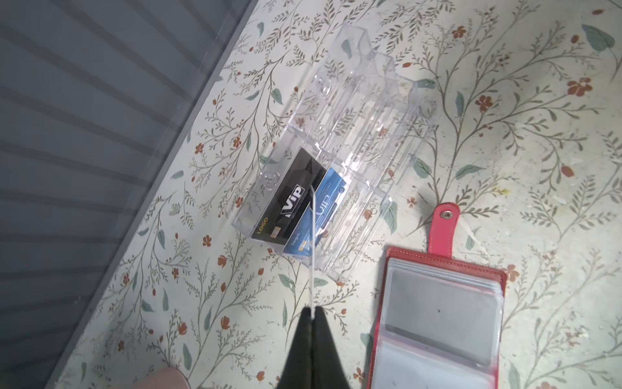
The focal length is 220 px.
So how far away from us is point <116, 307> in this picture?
About 14.3 inches
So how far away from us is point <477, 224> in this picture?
About 8.5 inches
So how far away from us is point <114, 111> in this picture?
About 12.9 inches
